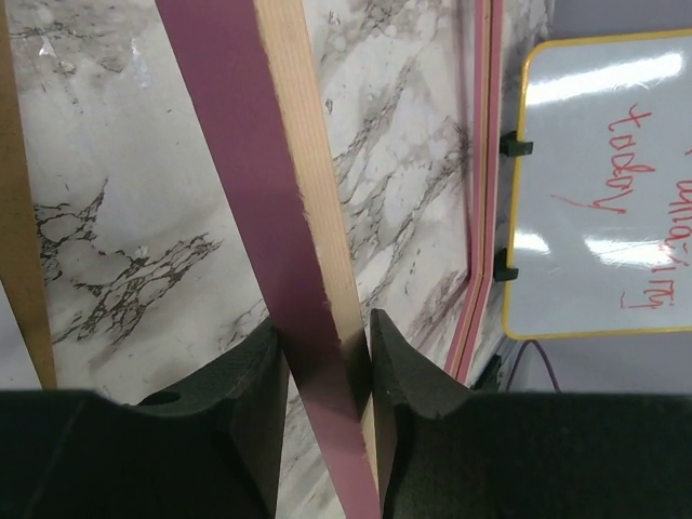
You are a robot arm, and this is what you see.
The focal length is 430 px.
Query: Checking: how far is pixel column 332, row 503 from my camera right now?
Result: ~34.5 centimeters
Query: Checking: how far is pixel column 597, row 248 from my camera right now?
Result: ~50.4 centimeters
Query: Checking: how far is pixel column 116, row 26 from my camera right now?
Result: ~14.7 centimeters
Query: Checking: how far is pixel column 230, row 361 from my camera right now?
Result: ~9.6 centimeters
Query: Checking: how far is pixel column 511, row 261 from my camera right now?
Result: ~51.3 centimeters
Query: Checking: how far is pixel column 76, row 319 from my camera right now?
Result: ~15.7 centimeters
